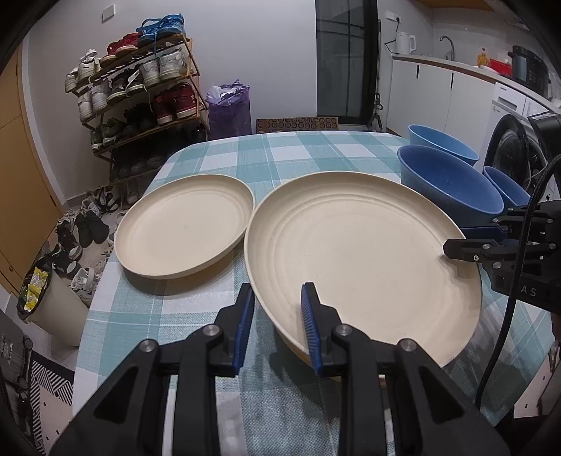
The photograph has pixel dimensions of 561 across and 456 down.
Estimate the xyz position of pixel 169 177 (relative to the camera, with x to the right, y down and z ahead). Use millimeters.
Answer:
(-222, -113, 387)

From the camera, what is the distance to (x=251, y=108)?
3.486 feet

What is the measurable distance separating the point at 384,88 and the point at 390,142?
1.676 meters

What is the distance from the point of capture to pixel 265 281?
0.142 m

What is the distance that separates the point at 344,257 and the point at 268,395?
0.125m

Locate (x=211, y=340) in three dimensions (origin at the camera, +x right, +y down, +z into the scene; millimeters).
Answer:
(-25, 40, 70)

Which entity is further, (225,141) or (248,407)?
(225,141)

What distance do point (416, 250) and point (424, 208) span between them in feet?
0.166

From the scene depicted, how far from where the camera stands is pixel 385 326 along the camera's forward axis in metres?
0.125

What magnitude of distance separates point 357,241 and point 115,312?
0.260 metres

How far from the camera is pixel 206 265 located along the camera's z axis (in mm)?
199

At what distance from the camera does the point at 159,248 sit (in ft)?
0.780

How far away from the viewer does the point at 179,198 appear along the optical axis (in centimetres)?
30.6

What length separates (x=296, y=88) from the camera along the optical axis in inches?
40.06

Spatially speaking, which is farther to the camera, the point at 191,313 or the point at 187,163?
the point at 187,163

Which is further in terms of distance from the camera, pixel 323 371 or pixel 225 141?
pixel 225 141

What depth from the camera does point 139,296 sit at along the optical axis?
0.193m

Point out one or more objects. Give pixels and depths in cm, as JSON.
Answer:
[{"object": "teal checked tablecloth", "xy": [298, 151], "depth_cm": 43.6}]
